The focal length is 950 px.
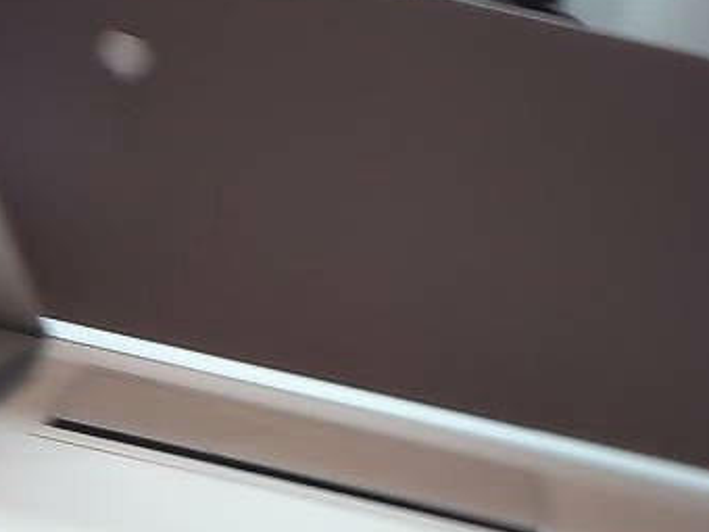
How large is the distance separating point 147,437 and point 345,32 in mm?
333

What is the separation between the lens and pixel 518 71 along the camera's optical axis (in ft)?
2.294

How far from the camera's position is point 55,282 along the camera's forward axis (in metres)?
0.806

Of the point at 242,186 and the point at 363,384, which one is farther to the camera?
the point at 363,384

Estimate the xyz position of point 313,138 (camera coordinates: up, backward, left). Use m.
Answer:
(0.097, -0.734, 0.031)

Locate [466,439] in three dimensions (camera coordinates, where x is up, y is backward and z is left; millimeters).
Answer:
(-149, -807, -96)

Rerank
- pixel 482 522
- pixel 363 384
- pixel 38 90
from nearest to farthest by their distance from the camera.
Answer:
pixel 482 522
pixel 38 90
pixel 363 384

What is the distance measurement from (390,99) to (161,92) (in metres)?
0.175

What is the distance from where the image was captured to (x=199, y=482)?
0.664m

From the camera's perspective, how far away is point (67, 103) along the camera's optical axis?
0.745 meters

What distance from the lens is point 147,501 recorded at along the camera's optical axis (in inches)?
24.93

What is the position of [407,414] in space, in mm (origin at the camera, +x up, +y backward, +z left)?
(-130, -826, -47)

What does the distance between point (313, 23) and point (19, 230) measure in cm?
30.0

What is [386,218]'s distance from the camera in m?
0.751

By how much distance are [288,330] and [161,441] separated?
0.149 metres

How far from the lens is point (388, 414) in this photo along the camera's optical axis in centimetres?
82.2

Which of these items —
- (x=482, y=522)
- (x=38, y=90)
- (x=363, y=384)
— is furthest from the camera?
(x=363, y=384)

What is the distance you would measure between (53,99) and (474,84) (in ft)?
1.059

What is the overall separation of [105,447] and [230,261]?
18.4cm

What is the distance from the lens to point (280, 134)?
0.735 meters

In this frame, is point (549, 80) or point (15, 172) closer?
point (549, 80)

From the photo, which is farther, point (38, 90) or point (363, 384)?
point (363, 384)

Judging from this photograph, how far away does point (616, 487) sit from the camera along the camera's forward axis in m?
0.787
